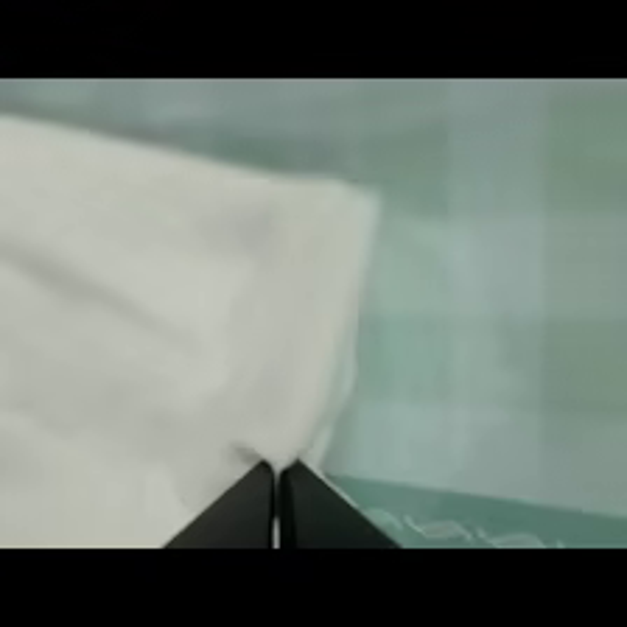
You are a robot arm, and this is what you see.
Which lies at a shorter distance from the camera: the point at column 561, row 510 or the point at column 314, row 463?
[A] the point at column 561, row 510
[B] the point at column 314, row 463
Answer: A
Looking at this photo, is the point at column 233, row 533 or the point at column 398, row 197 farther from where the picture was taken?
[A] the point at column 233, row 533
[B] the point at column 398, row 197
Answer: B
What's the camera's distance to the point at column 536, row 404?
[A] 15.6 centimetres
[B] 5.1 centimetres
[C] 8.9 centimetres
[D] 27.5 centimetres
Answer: D
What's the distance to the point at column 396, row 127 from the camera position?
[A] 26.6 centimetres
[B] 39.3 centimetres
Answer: A
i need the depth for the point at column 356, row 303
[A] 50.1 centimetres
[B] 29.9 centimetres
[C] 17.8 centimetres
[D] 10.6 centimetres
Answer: B
